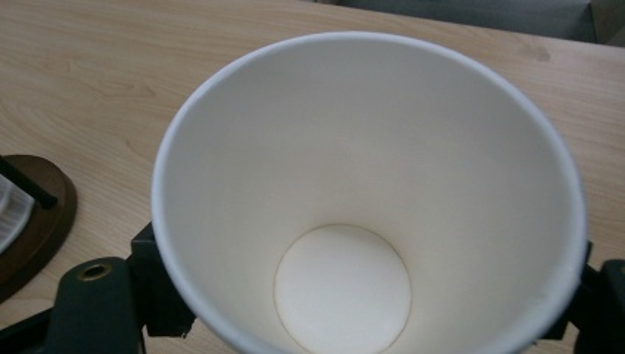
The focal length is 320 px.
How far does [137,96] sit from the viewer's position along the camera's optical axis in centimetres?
25.7

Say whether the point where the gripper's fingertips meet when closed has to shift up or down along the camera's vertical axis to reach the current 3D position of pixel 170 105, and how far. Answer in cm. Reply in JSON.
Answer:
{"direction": "up", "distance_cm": 6.5}

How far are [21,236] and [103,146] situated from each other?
77 mm

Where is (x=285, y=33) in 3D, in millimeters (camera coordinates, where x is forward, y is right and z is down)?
(308, -25, -140)

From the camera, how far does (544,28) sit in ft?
4.58

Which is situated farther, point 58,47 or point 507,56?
point 58,47

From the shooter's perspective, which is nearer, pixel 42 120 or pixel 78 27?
pixel 42 120

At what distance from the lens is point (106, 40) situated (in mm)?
314

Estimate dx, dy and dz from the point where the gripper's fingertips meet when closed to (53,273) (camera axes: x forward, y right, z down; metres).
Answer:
(0.057, -0.146, 0.043)

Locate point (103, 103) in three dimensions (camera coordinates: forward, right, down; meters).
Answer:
(0.254, -0.165, -0.059)

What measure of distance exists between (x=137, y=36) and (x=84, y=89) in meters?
0.09

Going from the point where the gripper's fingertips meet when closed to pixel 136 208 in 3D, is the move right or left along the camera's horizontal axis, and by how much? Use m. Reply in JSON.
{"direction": "left", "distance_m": 0.114}

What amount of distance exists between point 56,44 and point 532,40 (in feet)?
1.48

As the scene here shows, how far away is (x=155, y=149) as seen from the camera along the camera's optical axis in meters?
0.22

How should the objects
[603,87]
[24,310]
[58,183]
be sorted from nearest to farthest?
[24,310] → [58,183] → [603,87]

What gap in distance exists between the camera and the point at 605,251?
163 mm

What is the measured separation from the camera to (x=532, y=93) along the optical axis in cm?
23.9

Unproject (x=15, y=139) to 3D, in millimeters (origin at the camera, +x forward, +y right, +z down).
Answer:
(233, -217, -28)

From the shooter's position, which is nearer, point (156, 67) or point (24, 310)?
point (24, 310)

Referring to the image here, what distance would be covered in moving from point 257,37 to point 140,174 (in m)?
0.17

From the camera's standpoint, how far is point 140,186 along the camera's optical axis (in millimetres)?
202

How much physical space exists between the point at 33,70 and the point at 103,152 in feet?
0.49

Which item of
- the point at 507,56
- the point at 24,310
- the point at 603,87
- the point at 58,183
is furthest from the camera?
the point at 507,56

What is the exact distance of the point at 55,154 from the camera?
0.22m

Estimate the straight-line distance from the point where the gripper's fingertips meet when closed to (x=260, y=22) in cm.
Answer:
27.4

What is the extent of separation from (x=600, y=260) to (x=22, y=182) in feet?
0.98

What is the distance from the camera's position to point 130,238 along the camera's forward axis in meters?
0.18
